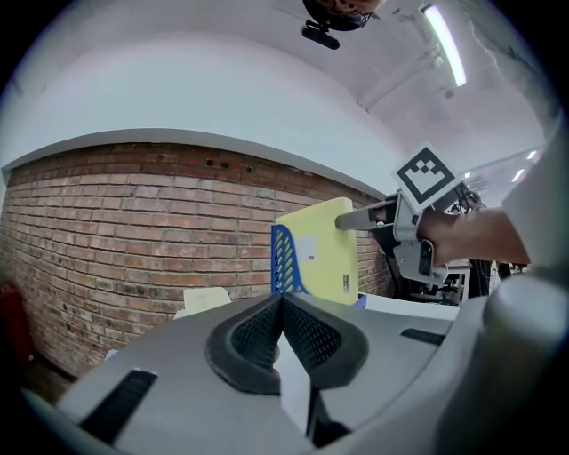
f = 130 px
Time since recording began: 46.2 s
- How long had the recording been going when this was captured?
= The recording had been going for 46.2 s.
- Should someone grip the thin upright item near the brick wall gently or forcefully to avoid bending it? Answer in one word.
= Gently
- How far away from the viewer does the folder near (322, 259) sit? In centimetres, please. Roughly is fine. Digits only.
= 26
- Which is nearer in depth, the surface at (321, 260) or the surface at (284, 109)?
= surface at (321, 260)
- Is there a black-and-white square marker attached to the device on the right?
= Yes, there is.
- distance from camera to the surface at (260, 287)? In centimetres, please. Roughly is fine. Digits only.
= 57
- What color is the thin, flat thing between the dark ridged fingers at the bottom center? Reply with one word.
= White
